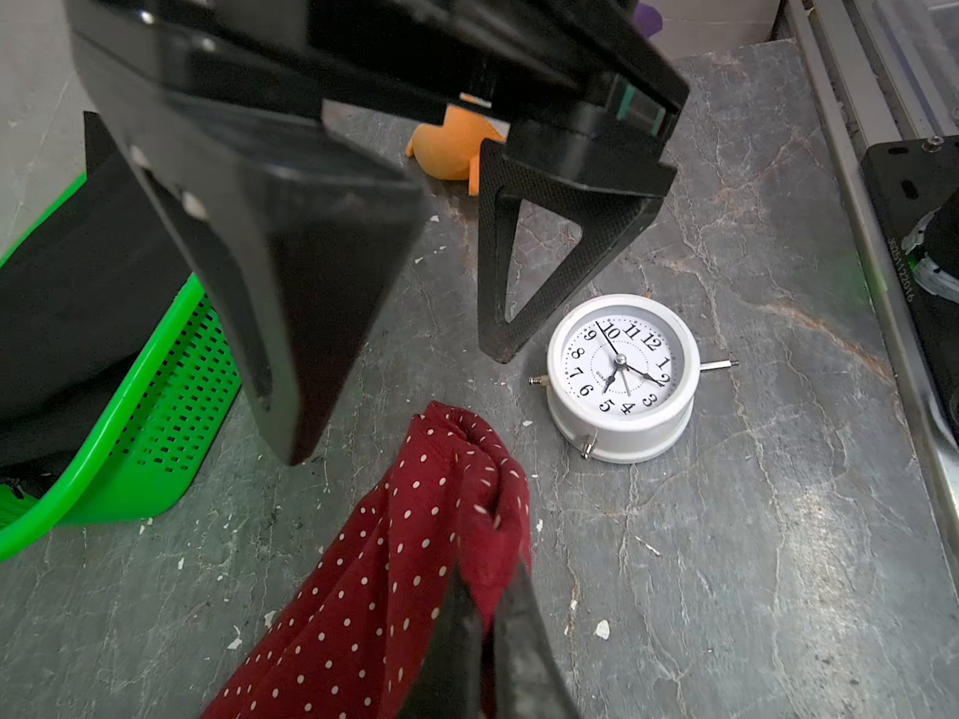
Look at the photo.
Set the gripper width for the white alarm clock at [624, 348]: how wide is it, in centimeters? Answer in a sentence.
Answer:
The physical width of the white alarm clock at [624, 348] comes out to 7.6 centimeters.
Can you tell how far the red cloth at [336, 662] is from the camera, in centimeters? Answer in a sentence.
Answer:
From the lens, the red cloth at [336, 662] is about 20.3 centimeters away.
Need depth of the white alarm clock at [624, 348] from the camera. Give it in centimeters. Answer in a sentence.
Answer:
The range from the camera to the white alarm clock at [624, 348] is 23.7 centimeters.
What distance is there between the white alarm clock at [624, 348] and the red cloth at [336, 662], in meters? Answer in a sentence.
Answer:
Measured in 3D, the distance from the white alarm clock at [624, 348] to the red cloth at [336, 662] is 0.218 meters.
